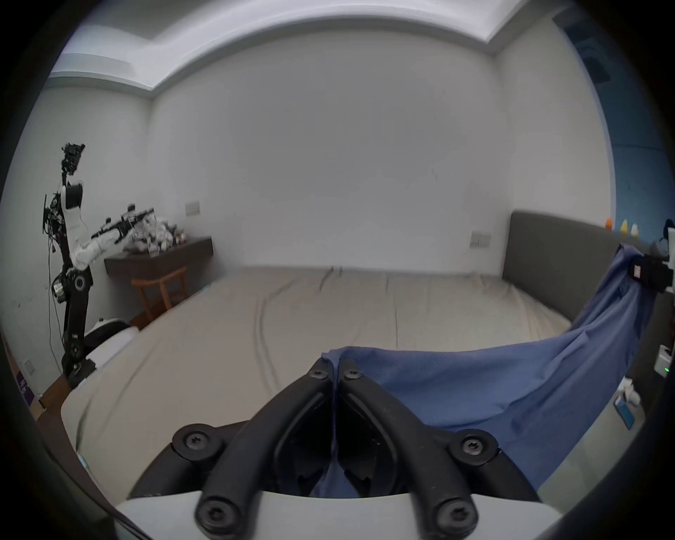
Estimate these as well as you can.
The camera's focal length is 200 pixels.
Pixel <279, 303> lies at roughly 88 centimeters from the camera.
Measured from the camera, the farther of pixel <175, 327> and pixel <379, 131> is pixel <379, 131>.
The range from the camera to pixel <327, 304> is 88 centimeters.
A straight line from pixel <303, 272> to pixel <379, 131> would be 101 centimeters long.
